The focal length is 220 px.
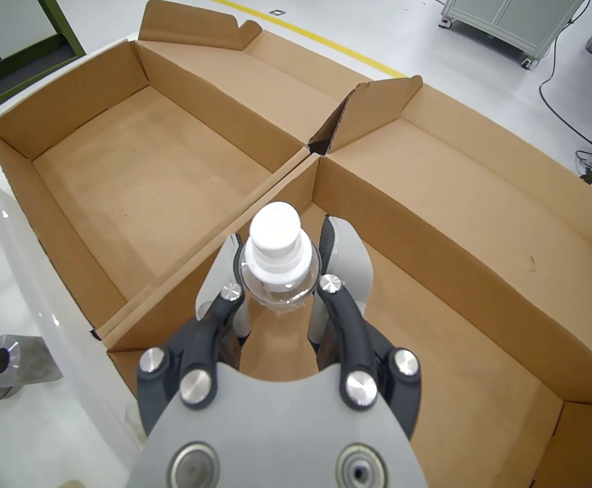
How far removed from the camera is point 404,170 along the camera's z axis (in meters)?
0.20

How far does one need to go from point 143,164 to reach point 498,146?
45.5 cm

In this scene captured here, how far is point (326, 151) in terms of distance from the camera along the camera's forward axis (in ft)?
0.62

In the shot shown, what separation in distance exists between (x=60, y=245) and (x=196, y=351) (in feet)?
0.67

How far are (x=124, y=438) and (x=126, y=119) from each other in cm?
36.5

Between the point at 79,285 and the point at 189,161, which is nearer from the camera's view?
the point at 79,285

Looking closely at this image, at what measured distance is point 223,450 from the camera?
0.151ft

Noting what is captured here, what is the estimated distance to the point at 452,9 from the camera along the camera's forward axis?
156.4 centimetres

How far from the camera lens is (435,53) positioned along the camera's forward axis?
1.49 metres

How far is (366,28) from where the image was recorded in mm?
1613

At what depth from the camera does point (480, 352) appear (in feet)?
0.60

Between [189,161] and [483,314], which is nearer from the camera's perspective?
[483,314]

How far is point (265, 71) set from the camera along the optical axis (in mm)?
348

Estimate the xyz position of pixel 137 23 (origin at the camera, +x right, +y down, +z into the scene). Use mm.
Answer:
(-1210, -1723, 1645)

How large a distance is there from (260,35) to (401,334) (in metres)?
0.54

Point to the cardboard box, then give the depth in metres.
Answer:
[462,286], 0.175 metres

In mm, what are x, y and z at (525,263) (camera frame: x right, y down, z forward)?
(193, 23, 162)

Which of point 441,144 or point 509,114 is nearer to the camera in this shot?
point 441,144
